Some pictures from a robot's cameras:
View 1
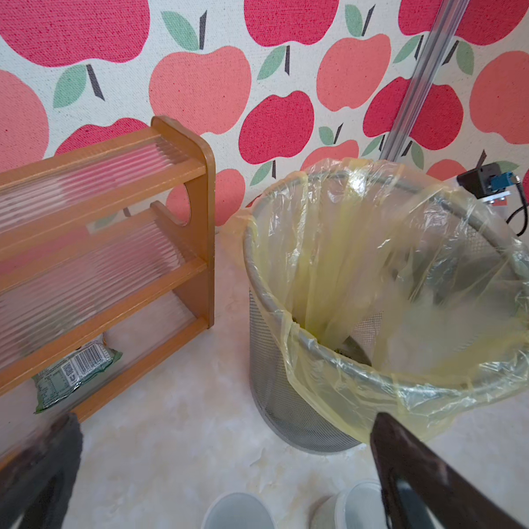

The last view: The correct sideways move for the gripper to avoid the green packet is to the right.
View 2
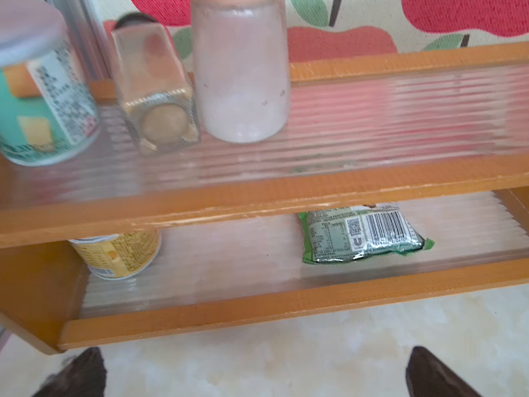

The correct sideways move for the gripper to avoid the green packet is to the left.
